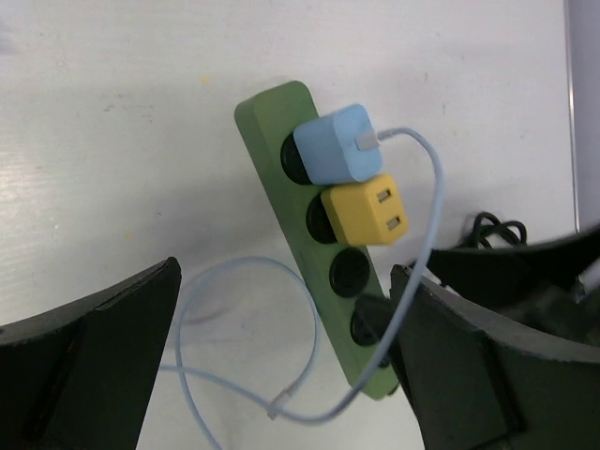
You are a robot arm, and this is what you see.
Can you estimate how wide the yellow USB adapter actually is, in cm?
about 4.8 cm
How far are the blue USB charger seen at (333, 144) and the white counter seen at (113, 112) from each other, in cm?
about 12.7 cm
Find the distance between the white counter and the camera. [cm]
about 20.9 cm
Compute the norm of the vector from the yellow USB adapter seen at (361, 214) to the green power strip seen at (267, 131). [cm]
about 7.8 cm
